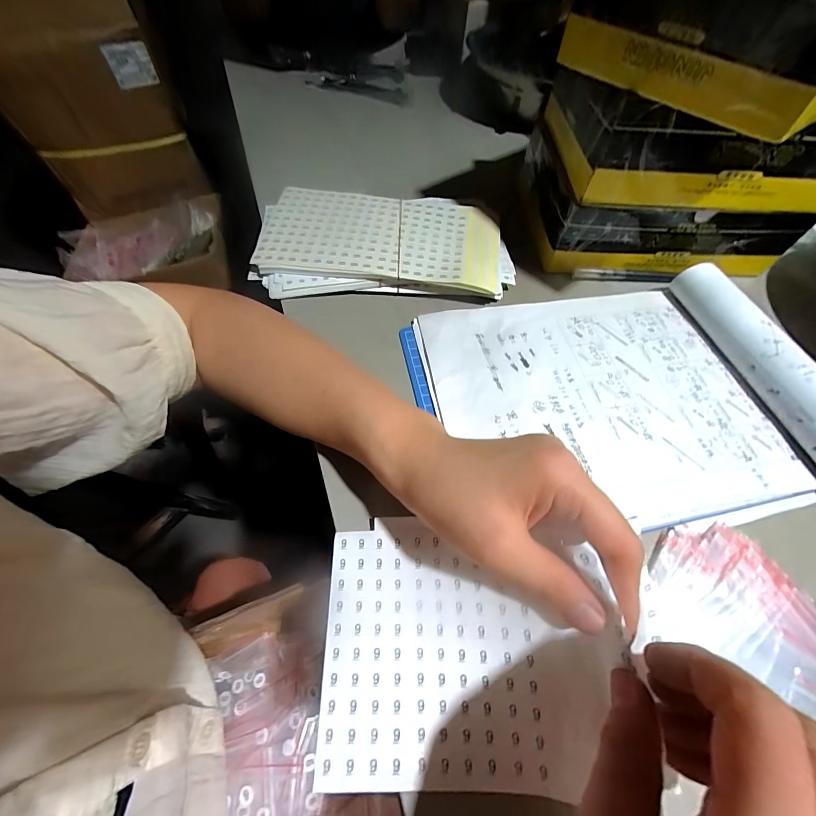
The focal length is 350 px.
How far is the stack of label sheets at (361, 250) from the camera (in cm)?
36.7
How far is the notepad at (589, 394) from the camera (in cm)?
28.3
